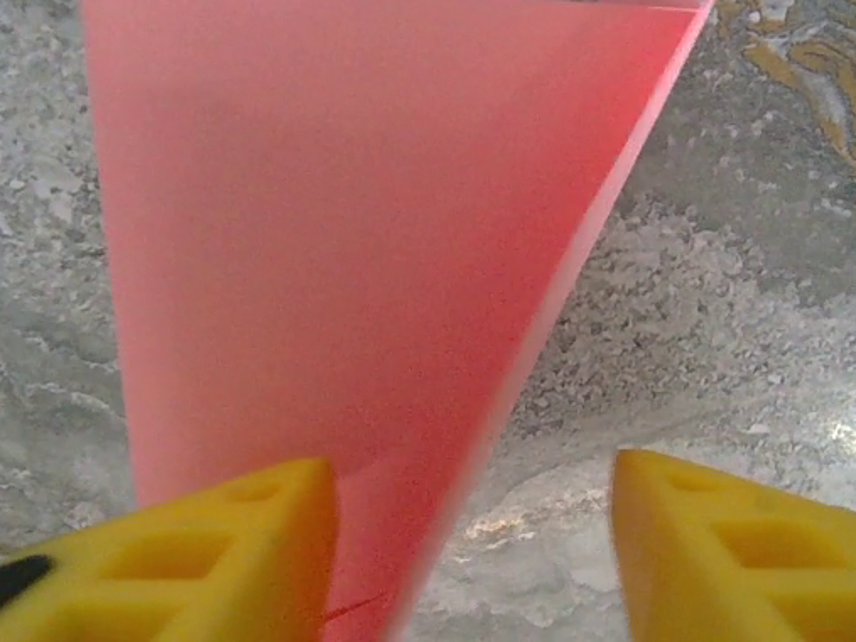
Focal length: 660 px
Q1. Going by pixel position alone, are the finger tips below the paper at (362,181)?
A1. yes

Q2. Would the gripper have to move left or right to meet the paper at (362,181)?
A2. left

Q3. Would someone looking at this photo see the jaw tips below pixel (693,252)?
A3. yes

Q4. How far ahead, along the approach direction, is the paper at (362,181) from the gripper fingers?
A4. 29 mm

